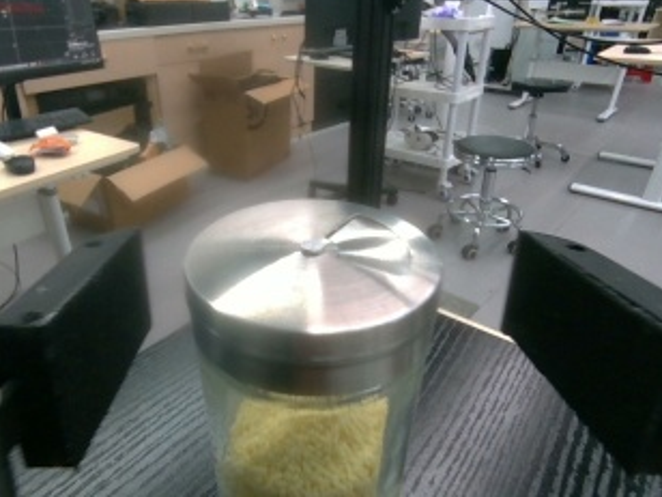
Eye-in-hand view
[INFO] the brushed metal lid at x=312, y=272 width estimate: 4.2cm.
